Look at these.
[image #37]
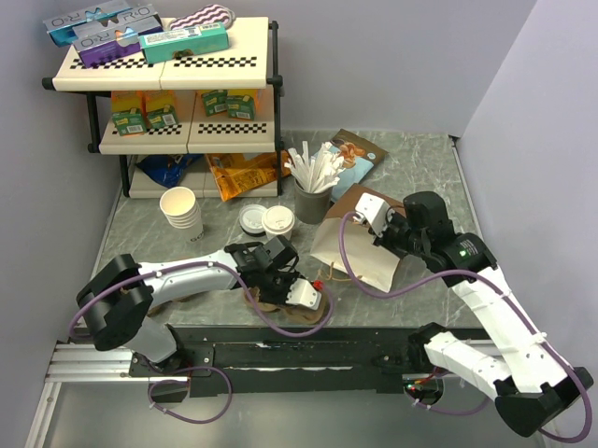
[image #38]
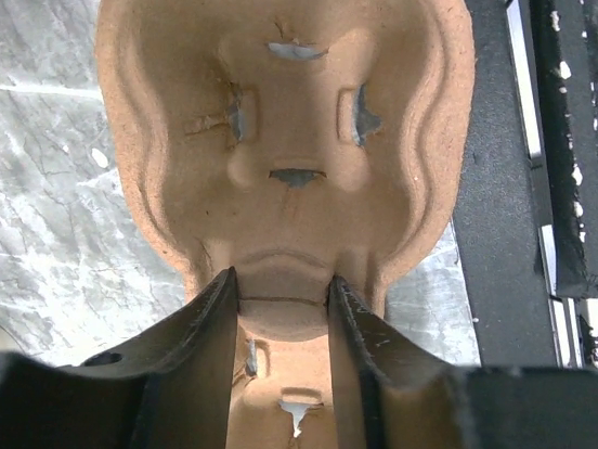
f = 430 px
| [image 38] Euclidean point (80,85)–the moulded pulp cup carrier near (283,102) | 8 centimetres |
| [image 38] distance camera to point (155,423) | 6 centimetres |
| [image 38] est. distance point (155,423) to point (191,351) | 2 centimetres |
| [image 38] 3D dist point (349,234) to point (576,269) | 10 centimetres |
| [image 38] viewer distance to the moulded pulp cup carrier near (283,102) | 16 centimetres |
